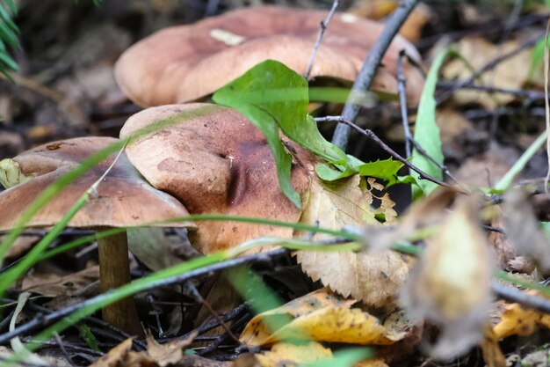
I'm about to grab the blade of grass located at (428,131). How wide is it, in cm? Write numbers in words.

One centimetre.

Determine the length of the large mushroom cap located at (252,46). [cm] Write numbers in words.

Thirteen centimetres.

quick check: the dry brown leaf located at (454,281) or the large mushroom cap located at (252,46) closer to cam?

The dry brown leaf.

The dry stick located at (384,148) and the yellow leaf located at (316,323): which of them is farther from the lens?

The dry stick.

